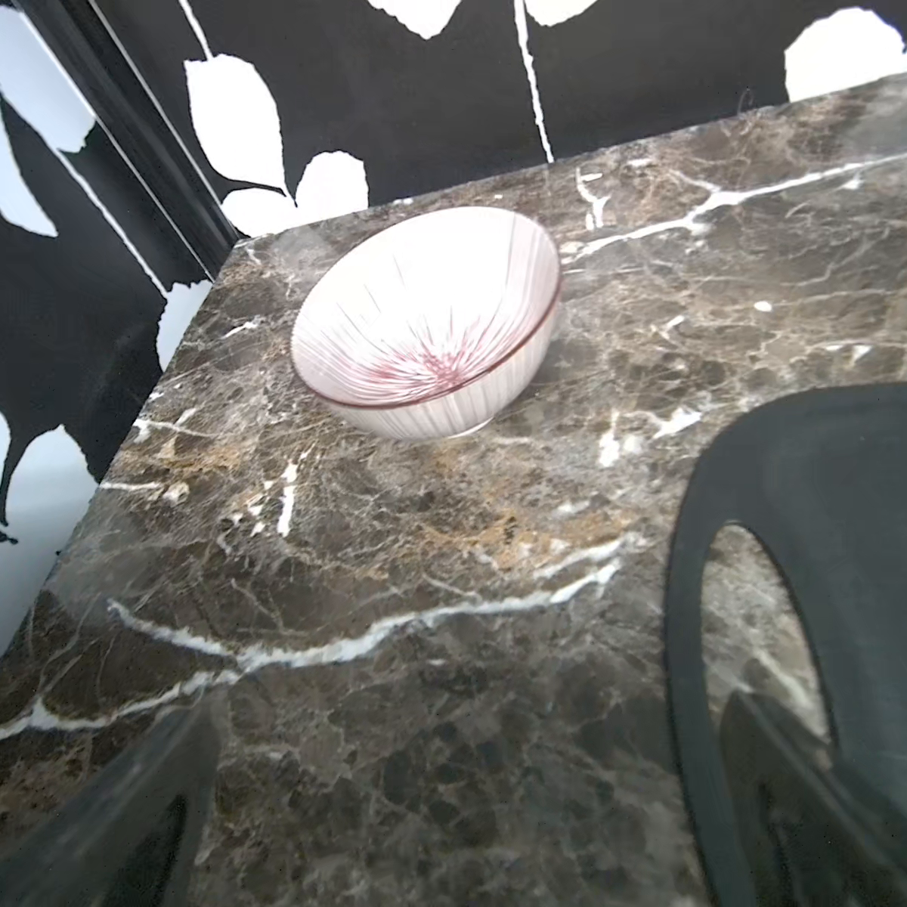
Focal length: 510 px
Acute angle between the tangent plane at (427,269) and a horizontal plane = 53°
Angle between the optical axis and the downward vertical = 41°
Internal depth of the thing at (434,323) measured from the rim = 4 centimeters
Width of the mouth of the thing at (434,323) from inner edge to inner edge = 11 centimeters
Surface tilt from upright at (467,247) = 32°
